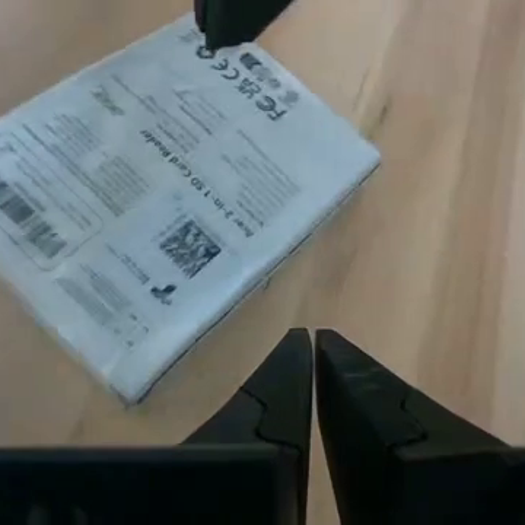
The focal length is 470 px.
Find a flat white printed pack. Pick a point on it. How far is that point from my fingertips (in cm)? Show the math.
Where the fingertips would meet: pixel (313, 349), depth ≈ 11.0 cm
Flat white printed pack: pixel (142, 197), depth ≈ 13.7 cm
Forward = object depth - fingertip depth = 13.7 - 11.0 = 2.7 cm
Right of the fingertips ≈ -4.7 cm
Down from the fingertips ≈ -3.9 cm
Total distance = sqrt(forward^2 + right^2 + down^2) = sqrt(2.7^2 + (-4.7)^2 + (-3.9)^2) = 6.7 cm
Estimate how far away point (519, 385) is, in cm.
16.9
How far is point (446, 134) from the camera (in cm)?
20.4
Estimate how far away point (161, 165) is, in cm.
14.2
